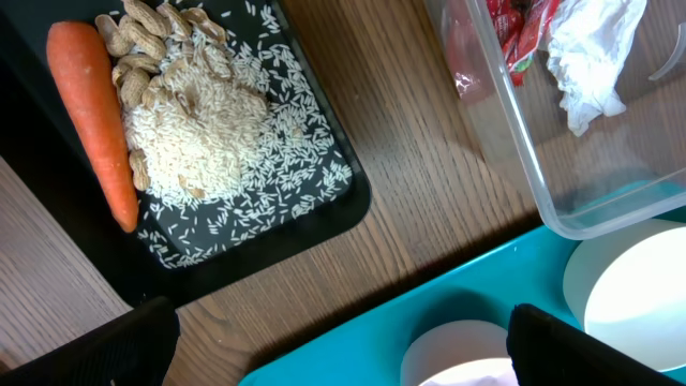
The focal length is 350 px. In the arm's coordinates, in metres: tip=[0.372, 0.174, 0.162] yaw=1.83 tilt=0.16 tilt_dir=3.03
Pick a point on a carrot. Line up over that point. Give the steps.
Carrot: at (79, 64)
Going straight down, the gripper lands at: (330, 171)
Gap right in the picture ≈ -0.145 m
Gap up in the picture ≈ 0.069 m
Picture right, in the arm's axes = (cos(yaw), sin(yaw)) = (cos(1.83), sin(1.83)) = (-0.256, 0.967)
Picture up, in the arm's axes = (-sin(yaw), cos(yaw)) = (-0.967, -0.256)
Move = gap right · picture right + gap up · picture up = -0.145 · (-0.256, 0.967) + 0.069 · (-0.967, -0.256) = (-0.030, -0.158) m
Target = tip + move = (0.372, 0.174) + (-0.030, -0.158) = (0.342, 0.016) m
Length of the move = √((-0.030)² + (-0.158)²) = 0.161 m
Already lined up (within 0.02 m)? 0.161 ≥ 0.02, so no
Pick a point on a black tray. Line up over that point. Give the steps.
Black tray: at (41, 150)
Going straight down, the gripper lands at: (330, 171)
Gap right in the picture ≈ -0.188 m
Gap up in the picture ≈ 0.018 m
Picture right, in the arm's axes = (cos(yaw), sin(yaw)) = (cos(1.83), sin(1.83)) = (-0.256, 0.967)
Picture up, in the arm's axes = (-sin(yaw), cos(yaw)) = (-0.967, -0.256)
Move = gap right · picture right + gap up · picture up = -0.188 · (-0.256, 0.967) + 0.018 · (-0.967, -0.256) = (0.031, -0.186) m
Target = tip + move = (0.372, 0.174) + (0.031, -0.186) = (0.403, -0.012) m
Length of the move = √(0.031² + (-0.186)²) = 0.189 m
Already lined up (within 0.02 m)? 0.189 ≥ 0.02, so no
